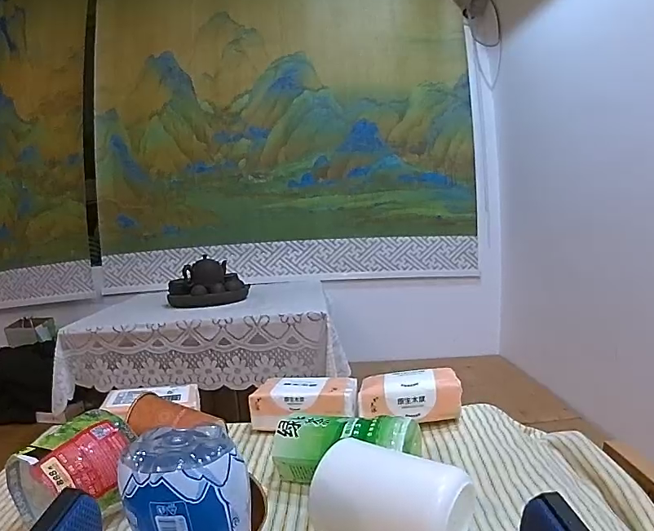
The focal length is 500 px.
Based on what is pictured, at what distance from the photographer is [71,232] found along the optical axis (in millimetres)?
1815

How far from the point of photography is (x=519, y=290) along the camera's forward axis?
1.755 meters

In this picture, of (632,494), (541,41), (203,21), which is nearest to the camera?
(632,494)

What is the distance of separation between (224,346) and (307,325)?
20.6 cm

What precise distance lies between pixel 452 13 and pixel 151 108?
4.093ft

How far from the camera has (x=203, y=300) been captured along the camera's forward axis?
138.7 cm

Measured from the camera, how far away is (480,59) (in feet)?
6.072

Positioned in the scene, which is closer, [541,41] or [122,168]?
[541,41]

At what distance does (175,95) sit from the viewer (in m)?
1.813

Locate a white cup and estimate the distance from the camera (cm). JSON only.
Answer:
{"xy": [389, 505], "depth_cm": 28.5}

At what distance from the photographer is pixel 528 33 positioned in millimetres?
1481

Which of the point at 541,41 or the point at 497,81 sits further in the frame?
the point at 497,81

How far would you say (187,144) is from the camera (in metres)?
1.833

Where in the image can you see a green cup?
(348, 440)

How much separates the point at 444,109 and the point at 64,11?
162.2cm

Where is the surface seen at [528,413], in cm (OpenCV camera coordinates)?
(58.1, 40.7, 131.5)

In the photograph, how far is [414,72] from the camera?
184.9 centimetres

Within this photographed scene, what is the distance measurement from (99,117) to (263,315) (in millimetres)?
1200

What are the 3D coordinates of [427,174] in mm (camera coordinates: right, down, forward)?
(382, -352, 1885)
